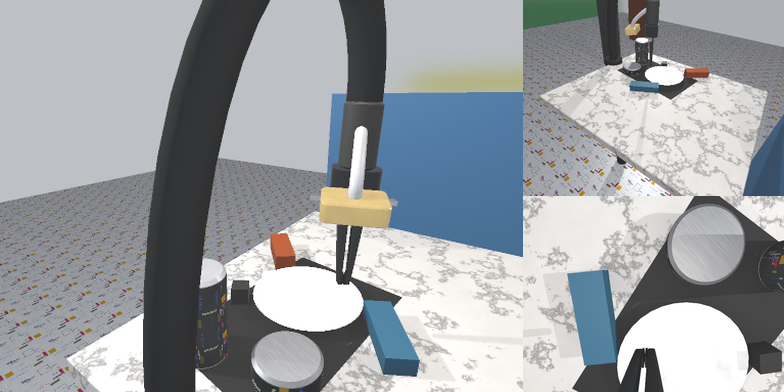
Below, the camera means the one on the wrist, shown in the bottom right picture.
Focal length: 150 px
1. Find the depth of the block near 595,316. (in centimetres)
~18 cm
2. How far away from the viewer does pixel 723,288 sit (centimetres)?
~20 cm
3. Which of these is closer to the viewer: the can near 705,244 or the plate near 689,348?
The can
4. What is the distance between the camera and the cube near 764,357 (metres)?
~0.19 m
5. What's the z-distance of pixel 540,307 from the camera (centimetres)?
~20 cm
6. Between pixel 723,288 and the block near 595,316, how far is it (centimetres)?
~17 cm
